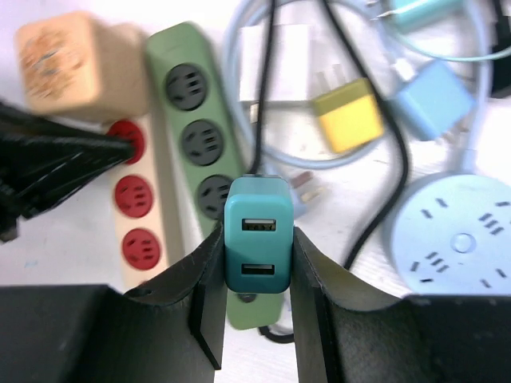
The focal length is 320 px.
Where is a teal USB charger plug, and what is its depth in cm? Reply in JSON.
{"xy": [258, 211], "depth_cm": 11.9}
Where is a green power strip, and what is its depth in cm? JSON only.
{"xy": [180, 53], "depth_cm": 24.1}
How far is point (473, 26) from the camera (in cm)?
23.3
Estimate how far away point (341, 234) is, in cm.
27.1
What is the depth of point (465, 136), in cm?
24.0
